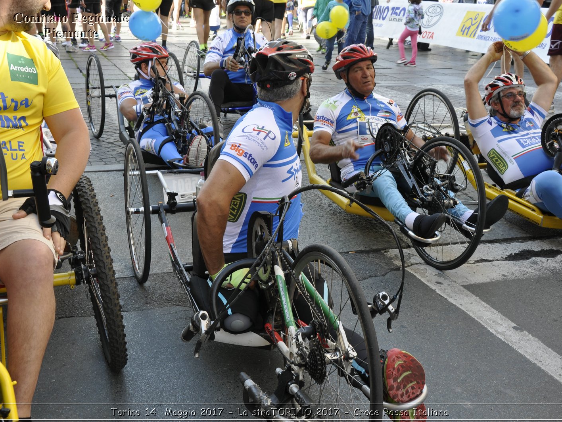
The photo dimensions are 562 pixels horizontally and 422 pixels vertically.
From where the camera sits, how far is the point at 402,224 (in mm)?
3876

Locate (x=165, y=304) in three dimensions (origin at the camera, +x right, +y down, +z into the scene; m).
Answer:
(-0.69, 0.55, 3.36)

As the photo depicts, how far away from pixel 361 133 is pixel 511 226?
1.52 meters

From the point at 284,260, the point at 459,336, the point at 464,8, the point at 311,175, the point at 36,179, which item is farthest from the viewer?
the point at 464,8

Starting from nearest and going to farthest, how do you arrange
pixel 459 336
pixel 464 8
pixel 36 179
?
pixel 36 179 < pixel 459 336 < pixel 464 8

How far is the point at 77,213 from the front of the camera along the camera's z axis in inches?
109

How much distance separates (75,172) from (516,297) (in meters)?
2.75

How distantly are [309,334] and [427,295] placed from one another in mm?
1638

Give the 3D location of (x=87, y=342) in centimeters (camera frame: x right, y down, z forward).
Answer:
(-100, 68, 293)

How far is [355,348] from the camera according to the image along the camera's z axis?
2.25 meters

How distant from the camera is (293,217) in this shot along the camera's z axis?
8.88 ft

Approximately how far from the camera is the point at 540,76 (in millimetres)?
4941

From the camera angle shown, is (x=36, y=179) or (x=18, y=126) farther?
(x=18, y=126)

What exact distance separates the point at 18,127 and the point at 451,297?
8.67 feet

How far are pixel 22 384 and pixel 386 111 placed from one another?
3.44m

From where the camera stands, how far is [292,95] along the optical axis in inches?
104

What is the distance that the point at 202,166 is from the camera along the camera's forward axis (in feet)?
15.0

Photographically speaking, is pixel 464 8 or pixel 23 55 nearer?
pixel 23 55

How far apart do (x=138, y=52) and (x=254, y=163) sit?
345cm

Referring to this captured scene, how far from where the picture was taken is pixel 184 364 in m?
2.82

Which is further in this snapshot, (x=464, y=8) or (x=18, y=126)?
(x=464, y=8)

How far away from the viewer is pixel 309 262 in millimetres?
2233

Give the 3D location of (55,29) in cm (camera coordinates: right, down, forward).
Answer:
(-404, -325, 1018)
